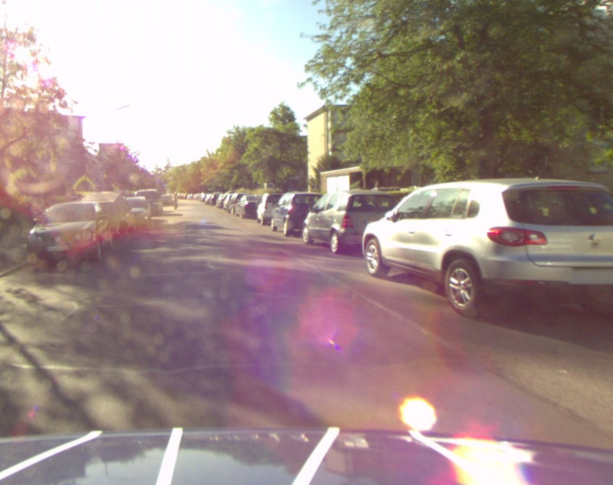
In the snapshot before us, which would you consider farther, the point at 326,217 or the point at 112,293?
the point at 326,217

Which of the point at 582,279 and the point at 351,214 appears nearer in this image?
the point at 582,279

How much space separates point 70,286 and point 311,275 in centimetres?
462

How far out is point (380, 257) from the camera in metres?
8.48

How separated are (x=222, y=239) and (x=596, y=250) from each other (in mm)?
11522

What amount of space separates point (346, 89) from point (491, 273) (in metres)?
15.4

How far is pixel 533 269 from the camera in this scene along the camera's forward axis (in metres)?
5.61

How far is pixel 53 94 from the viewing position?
3191 centimetres

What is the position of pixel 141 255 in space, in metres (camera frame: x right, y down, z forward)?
(-4.44, 0.40, 11.79)

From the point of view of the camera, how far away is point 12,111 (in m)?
27.1

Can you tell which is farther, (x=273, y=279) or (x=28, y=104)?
(x=28, y=104)

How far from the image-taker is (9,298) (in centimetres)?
686

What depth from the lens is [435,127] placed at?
24151 millimetres

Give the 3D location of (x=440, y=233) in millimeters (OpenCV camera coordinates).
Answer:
(1574, -151, 6621)

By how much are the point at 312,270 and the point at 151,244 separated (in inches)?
257

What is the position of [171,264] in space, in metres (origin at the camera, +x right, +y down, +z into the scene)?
(-3.14, 0.54, 10.27)

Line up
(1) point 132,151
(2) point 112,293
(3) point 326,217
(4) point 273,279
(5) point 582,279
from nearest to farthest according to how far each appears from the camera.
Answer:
(5) point 582,279 → (2) point 112,293 → (4) point 273,279 → (3) point 326,217 → (1) point 132,151

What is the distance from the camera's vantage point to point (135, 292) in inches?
295

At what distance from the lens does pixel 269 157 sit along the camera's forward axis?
198 feet

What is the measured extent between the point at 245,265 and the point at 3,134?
26.7m

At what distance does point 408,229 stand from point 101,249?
280 inches

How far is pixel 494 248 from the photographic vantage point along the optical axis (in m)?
5.76

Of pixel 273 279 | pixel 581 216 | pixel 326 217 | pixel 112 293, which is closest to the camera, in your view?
pixel 581 216
